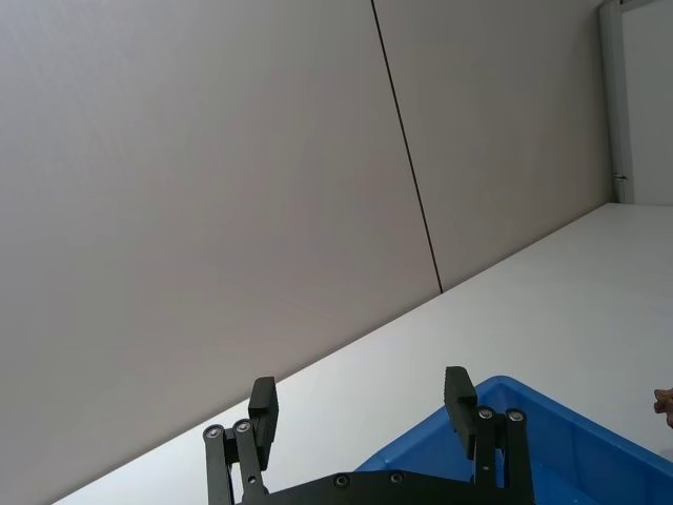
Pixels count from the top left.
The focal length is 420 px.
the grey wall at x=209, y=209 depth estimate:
486 mm
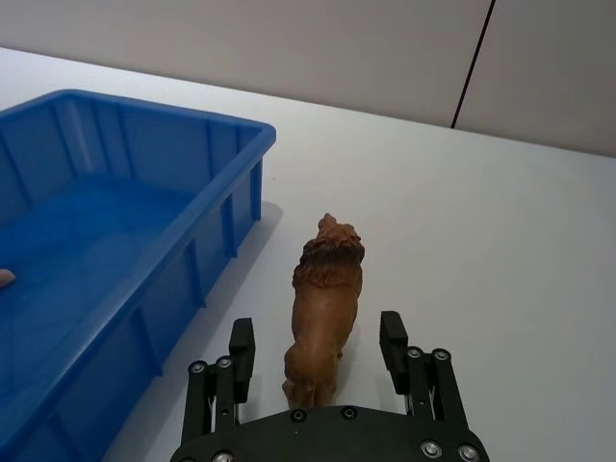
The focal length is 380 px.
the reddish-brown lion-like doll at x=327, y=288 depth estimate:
173 mm
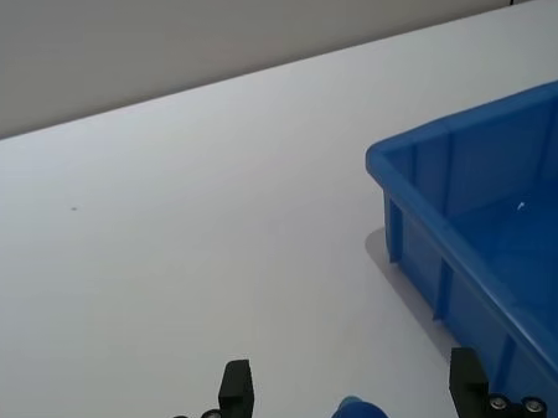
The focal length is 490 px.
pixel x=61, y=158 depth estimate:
411 mm
